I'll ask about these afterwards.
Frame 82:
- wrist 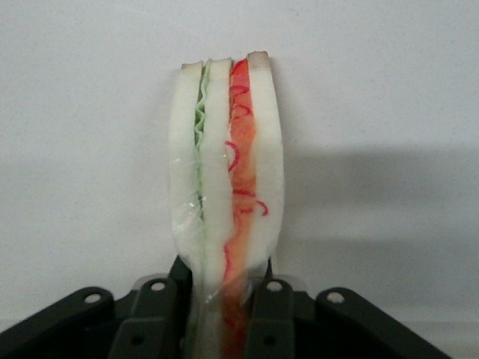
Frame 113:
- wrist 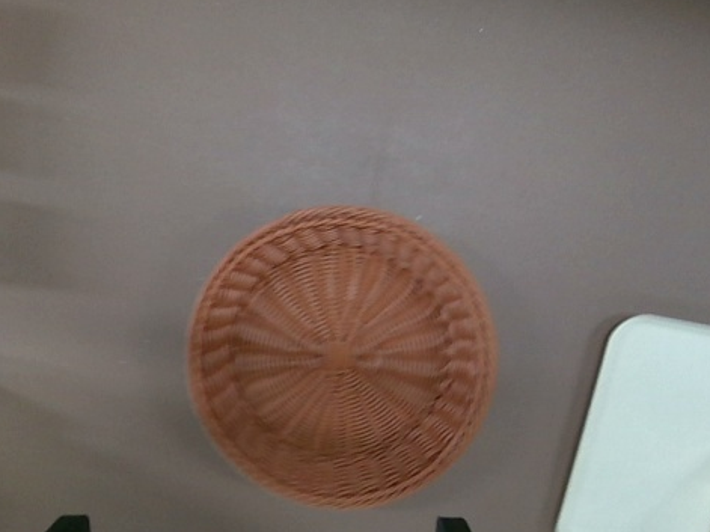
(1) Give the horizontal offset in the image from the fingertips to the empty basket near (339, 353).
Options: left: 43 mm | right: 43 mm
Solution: right: 43 mm
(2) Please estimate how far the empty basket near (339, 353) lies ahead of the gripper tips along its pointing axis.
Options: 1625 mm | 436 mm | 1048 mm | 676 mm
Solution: 436 mm
